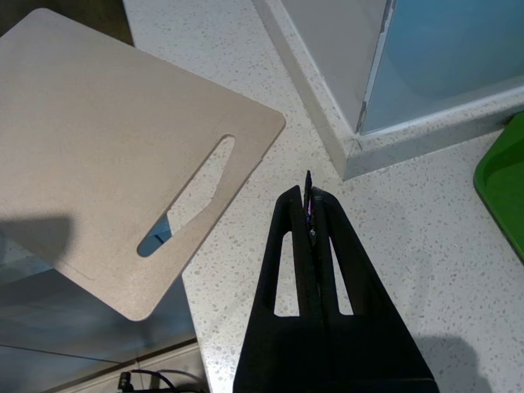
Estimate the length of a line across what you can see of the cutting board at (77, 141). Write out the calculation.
Actual span ≈ 24.5 cm
Edges: (12, 238), (139, 51)
Apparent span = √((139 - 12)² + (238 - 51)²) = 226 px
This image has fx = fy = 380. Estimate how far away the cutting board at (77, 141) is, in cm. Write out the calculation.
Distance = focal length × actual span / apparent span = 380 × 24.5 / 226 = 41.2 cm
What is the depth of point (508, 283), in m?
0.314
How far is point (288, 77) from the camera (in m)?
0.421
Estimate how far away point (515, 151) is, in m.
0.335
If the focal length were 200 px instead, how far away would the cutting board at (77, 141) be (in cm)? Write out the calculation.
Distance = focal length × actual span / apparent span = 200 × 24.5 / 226 = 21.7 cm
